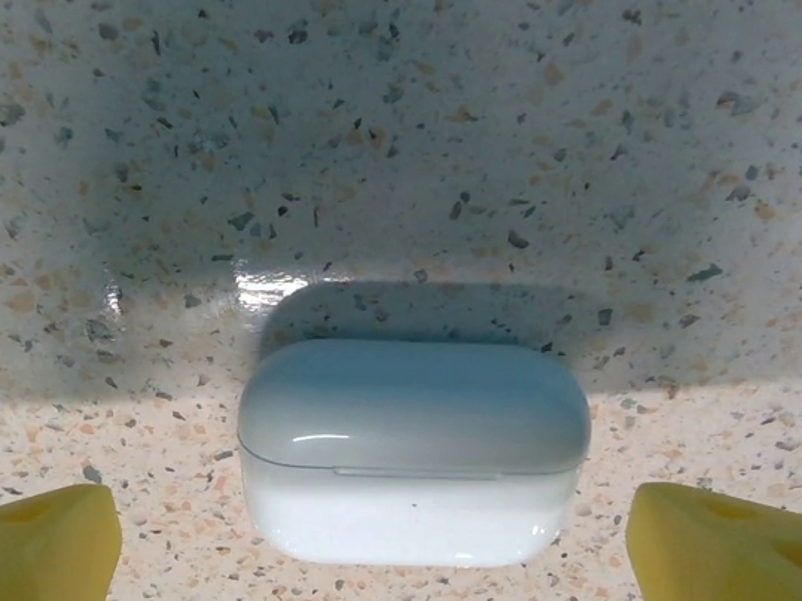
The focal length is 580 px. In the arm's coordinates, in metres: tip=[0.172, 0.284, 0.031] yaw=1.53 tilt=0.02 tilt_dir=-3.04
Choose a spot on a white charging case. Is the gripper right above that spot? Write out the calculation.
White charging case: pixel (414, 448)
Where the gripper would land: (372, 489)
Error right in the image ≈ 0.008 m
Error up in the image ≈ 0.008 m
Image right, in the arm's axes = (cos(yaw), sin(yaw)) = (cos(1.53), sin(1.53)) = (0.041, 0.999)
Image up, in the arm's axes = (-sin(yaw), cos(yaw)) = (-0.999, 0.041)
Move = error right * image right + error up * image up = 0.008 * (0.041, 0.999) + 0.008 * (-0.999, 0.041) = (-0.008, 0.008) m
Target = tip + move = (0.172, 0.284) + (-0.008, 0.008) = (0.164, 0.292) m
Length of the move = sqrt((-0.008)^2 + 0.008^2) = 0.011 m
Lined up (within 0.02 m)? 0.011 < 0.02, so yes
